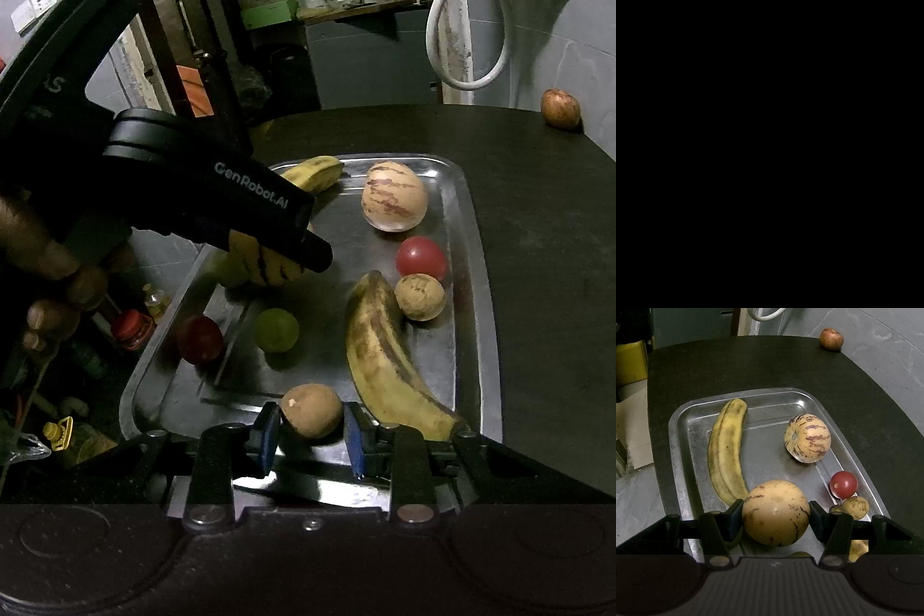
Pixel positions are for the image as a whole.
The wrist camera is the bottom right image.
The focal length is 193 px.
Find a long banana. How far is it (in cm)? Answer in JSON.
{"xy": [727, 452], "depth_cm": 17.3}
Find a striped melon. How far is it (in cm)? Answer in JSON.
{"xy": [807, 438], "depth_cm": 18.8}
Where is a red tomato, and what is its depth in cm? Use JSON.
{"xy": [843, 484], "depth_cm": 19.0}
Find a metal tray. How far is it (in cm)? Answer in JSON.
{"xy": [680, 444], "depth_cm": 18.8}
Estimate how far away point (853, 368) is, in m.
0.415
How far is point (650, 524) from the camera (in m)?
0.756
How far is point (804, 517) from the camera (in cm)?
13.3
